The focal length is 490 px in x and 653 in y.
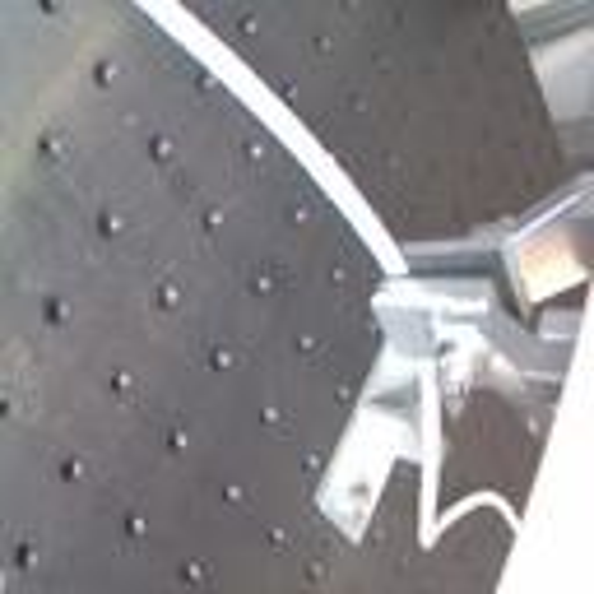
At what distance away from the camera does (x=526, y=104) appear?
28.9 centimetres

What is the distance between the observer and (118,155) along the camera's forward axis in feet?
0.45

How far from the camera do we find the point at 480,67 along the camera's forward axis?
0.25 metres

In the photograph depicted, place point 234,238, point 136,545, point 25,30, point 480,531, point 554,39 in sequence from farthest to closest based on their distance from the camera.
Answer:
point 554,39, point 480,531, point 234,238, point 136,545, point 25,30

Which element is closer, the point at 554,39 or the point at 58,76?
the point at 58,76

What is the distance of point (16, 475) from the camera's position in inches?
4.65

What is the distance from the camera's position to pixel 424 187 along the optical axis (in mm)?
220

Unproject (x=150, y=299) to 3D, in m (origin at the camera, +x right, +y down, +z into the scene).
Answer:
(-0.043, 0.001, 0.143)

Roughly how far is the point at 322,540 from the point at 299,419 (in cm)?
4.0

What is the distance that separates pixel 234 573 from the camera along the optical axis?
0.524 feet

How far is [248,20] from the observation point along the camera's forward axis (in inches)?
6.48

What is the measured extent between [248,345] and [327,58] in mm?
91

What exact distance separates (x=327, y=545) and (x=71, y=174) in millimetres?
139

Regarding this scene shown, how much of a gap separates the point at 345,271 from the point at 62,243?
4.18 inches

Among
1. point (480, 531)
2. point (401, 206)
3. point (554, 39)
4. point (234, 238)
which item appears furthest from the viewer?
point (554, 39)

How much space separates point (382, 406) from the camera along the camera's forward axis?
186 mm

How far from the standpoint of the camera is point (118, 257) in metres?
0.14

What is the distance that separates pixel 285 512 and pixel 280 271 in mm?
66

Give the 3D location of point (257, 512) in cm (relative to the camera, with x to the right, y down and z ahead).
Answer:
(-1.2, 5.8, 16.6)

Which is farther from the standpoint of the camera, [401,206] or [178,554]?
[401,206]

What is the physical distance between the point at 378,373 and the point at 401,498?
0.163 ft

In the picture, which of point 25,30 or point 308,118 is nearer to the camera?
point 25,30

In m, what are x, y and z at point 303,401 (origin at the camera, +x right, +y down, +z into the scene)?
(0.004, 0.029, 0.178)
